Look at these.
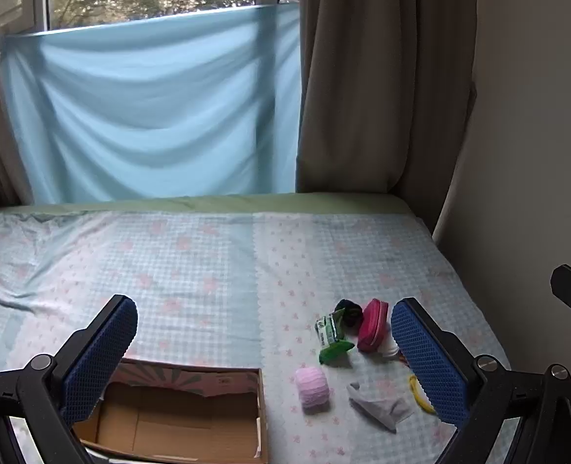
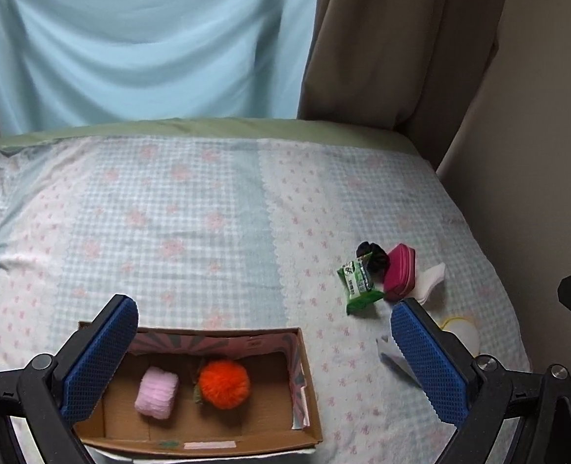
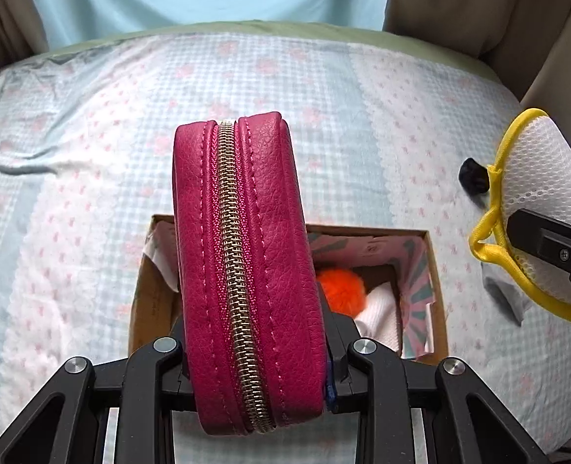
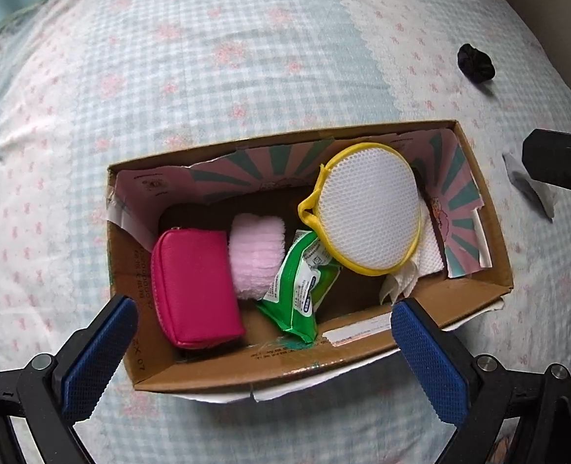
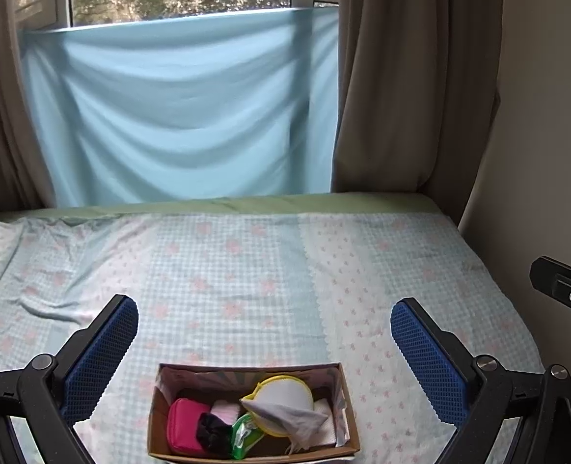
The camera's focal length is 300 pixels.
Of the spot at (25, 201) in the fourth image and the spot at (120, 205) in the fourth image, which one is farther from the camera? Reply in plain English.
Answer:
Of the spot at (120, 205) in the fourth image and the spot at (25, 201) in the fourth image, the one farther from the camera is the spot at (25, 201) in the fourth image.
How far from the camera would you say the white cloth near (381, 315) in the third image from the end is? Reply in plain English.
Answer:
The white cloth near (381, 315) in the third image from the end lies at roughly 340 mm from the camera.
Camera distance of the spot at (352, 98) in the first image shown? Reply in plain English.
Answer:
From the lens, the spot at (352, 98) in the first image shown is about 832 mm away.
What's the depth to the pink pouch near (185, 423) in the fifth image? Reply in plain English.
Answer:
Measured from the camera, the pink pouch near (185, 423) in the fifth image is 413 mm away.
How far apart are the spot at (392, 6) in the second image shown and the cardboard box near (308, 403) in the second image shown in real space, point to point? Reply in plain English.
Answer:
Measured in 3D, the distance from the spot at (392, 6) in the second image shown to the cardboard box near (308, 403) in the second image shown is 894 mm.
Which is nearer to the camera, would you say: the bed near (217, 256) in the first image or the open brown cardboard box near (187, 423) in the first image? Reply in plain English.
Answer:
For the bed near (217, 256) in the first image versus the open brown cardboard box near (187, 423) in the first image, closer to the camera is the open brown cardboard box.
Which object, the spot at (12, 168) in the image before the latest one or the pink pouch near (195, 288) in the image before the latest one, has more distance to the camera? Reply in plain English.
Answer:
Between the spot at (12, 168) in the image before the latest one and the pink pouch near (195, 288) in the image before the latest one, the object deeper in the scene is the spot at (12, 168) in the image before the latest one.
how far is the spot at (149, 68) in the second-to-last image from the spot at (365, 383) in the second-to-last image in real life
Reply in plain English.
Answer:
Measured in 3D, the distance from the spot at (365, 383) in the second-to-last image to the spot at (149, 68) in the second-to-last image is 471 mm.
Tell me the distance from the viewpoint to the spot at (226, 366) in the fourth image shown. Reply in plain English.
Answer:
The camera depth at the spot at (226, 366) in the fourth image shown is 210 mm.
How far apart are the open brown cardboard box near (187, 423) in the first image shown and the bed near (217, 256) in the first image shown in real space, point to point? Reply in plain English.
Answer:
A string stretched from the open brown cardboard box near (187, 423) in the first image shown to the bed near (217, 256) in the first image shown would measure 441 mm.
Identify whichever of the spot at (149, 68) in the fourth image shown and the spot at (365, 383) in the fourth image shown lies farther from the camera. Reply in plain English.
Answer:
Checking the spot at (149, 68) in the fourth image shown against the spot at (365, 383) in the fourth image shown, the farther from the camera turns out to be the spot at (149, 68) in the fourth image shown.
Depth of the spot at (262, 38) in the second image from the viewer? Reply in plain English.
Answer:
The depth of the spot at (262, 38) in the second image is 857 mm.
